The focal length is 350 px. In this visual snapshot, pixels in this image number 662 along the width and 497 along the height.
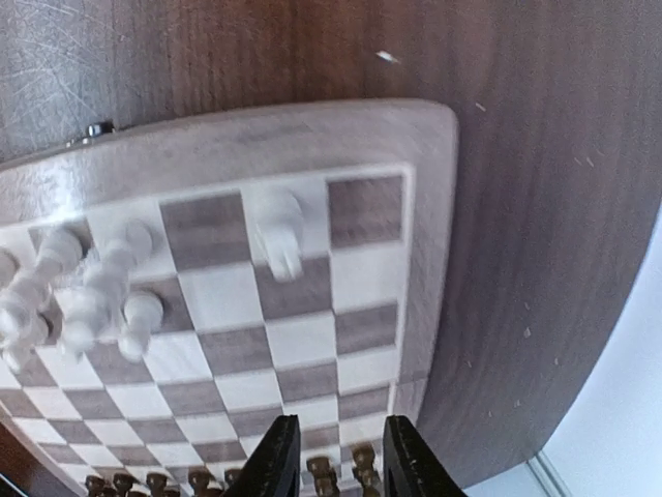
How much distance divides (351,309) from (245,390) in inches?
2.76

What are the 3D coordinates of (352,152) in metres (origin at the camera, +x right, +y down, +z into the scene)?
(0.006, -0.033, 0.122)

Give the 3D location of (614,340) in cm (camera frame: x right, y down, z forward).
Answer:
(33.7, 11.4, 32.1)

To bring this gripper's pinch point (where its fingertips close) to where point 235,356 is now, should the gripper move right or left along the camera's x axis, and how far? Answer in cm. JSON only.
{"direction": "left", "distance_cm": 4.8}

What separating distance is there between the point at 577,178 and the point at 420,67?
13.2 cm

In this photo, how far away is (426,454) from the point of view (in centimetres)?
7.0

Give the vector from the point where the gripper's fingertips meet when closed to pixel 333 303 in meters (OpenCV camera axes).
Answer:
(-0.003, -0.030, 0.058)

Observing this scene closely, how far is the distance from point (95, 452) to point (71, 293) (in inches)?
5.36

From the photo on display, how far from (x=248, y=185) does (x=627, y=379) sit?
0.465 m

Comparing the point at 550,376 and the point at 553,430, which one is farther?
the point at 553,430

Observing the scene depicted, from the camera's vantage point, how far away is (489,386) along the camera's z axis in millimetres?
266

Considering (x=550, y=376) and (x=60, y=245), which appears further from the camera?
(x=550, y=376)

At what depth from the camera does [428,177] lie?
5.24 inches

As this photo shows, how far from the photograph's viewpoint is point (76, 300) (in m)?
0.075

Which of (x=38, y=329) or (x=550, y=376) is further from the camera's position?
(x=550, y=376)

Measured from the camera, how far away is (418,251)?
0.148 metres

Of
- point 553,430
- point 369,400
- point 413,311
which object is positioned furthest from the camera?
point 553,430

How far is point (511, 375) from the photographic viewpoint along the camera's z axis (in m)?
0.268

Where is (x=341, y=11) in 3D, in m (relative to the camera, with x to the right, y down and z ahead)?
(0.002, -0.093, 0.118)

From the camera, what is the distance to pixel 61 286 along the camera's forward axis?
0.379 feet

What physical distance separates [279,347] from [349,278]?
0.152 ft

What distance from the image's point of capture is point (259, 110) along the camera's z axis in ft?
0.383

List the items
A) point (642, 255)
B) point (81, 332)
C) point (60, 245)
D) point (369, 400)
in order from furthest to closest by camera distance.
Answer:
point (642, 255) > point (369, 400) > point (60, 245) > point (81, 332)

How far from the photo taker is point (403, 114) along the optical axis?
12.0cm

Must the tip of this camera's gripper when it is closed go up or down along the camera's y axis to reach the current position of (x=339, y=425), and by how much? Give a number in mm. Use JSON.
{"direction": "down", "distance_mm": 54}

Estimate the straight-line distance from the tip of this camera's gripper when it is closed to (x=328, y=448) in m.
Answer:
0.140

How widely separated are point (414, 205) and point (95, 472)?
0.918 ft
